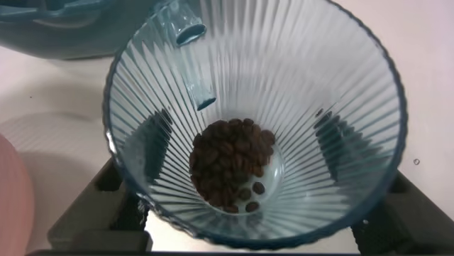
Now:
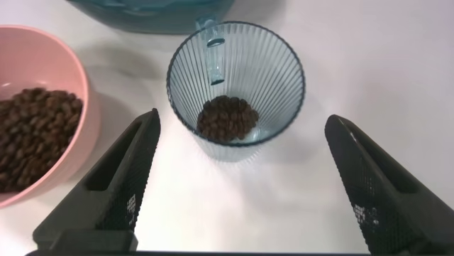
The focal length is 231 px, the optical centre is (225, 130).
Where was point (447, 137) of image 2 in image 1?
out of view
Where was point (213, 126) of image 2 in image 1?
[215, 168]
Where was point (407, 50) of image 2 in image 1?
[439, 15]
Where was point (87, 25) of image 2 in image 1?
[15, 63]
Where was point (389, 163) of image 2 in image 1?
on the gripper
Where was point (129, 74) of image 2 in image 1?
[80, 116]
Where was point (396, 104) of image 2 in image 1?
[452, 83]
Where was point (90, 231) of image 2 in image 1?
on the gripper
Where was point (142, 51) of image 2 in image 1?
[95, 82]
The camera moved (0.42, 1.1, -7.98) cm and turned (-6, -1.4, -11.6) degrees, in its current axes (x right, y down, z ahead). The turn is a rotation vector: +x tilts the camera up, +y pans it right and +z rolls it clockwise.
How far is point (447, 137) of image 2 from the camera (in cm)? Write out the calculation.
Match in image 1: out of view, so can't triangulate
Estimated depth ≈ 25.7 cm
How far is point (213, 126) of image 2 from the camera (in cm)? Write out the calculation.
Match in image 1: (215, 168)
Lens distortion: small
With the camera's turn undone = (215, 168) rotated by (6, 1.4, 11.6) degrees = (216, 141)
Disparity in y = 141 − 126 = 15 px
Pixels from centre = 141 − 130 = 11 px
Depth = (focal length × move down − pixels from centre × move ahead) / disparity = (231 × 1.1 − 11 × (-7.98)) / 15 = (254.1 − (-87.78)) / 15 = 341.88 / 15 = 22.8 cm
